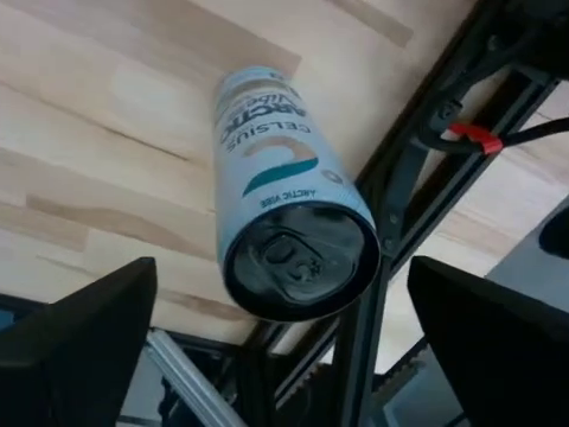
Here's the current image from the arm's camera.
Roughly how far is the can at (286,195) from the surface at (198,299) in the actual scene in centimeters? A rough figure will do.
=> Between the can at (286,195) and the surface at (198,299), the distance is 26 cm.
Can you measure the surface at (362,229) to the surface at (87,256) in centimeters? A rough figure will do.
=> Measured point to point, the surface at (362,229) and the surface at (87,256) are 26 cm apart.
The surface at (31,341) or the can at (286,195), which one's closer?
=> In this photo, of the can at (286,195) and the surface at (31,341), the one closer to the camera is the surface at (31,341).
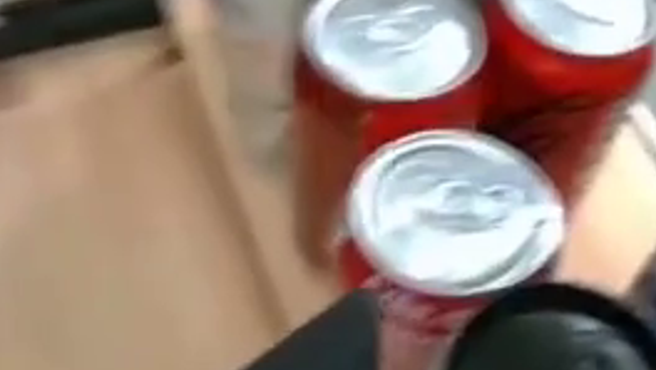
Roughly how far is the surface at (436,259) from the red cans at (473,50) in the actual scene in centimeters? A rough figure will do.
=> Between the surface at (436,259) and the red cans at (473,50), the distance is 8 cm.
Can you measure the surface at (85,237) to the surface at (473,286) in centimeters? A rough figure will do.
=> Measured point to point, the surface at (85,237) and the surface at (473,286) are 25 cm apart.
The surface at (366,346) or the red cans at (473,50), which one's closer?
=> In this photo, of the red cans at (473,50) and the surface at (366,346), the one closer to the camera is the surface at (366,346).
